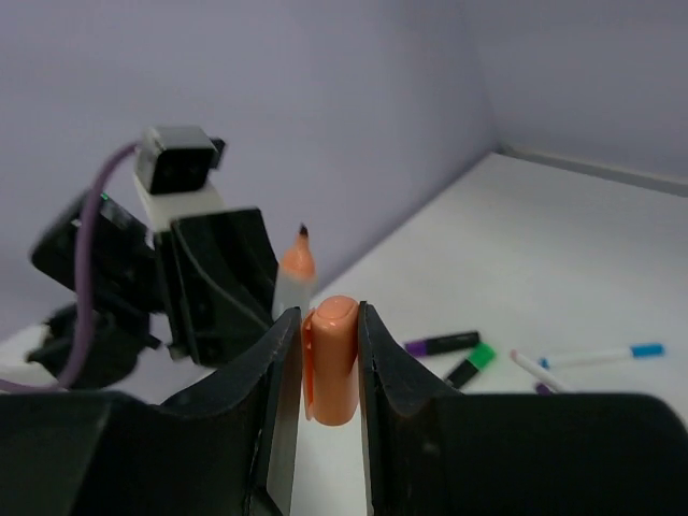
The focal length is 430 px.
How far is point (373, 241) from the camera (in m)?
0.84
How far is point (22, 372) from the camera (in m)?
0.33
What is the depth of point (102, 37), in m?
0.52
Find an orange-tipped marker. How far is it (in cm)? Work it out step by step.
Position in the image: (295, 284)
Edge pixels: (279, 270), (316, 277)
Apparent size = sqrt((316 - 279)**2 + (277 - 270)**2) = 38 px
Actual size ~ 2.1 cm
Distance from the camera = focal length * actual size / apparent size = 430 * 2.1 / 38 = 23.8 cm
